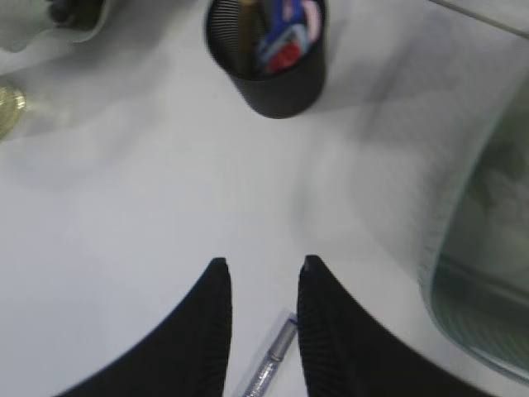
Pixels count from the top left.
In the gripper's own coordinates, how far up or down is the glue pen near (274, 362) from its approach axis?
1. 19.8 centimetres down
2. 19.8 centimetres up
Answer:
1
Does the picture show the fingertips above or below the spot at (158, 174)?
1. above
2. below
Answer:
2
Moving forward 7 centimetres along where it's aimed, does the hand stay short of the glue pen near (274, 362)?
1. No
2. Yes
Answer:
2
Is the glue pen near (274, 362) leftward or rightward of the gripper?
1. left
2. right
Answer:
2
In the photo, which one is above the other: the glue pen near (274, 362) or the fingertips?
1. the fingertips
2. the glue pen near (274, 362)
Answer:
1
